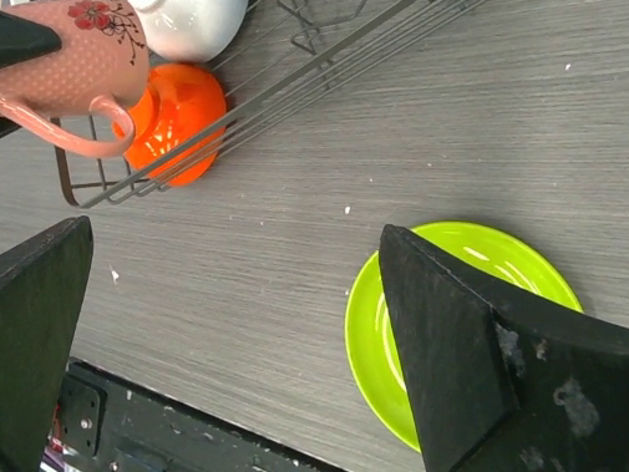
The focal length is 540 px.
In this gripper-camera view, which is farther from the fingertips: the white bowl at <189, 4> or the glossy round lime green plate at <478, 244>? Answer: white bowl
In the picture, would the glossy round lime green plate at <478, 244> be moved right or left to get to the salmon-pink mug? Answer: left
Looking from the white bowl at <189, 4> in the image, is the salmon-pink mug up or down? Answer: down
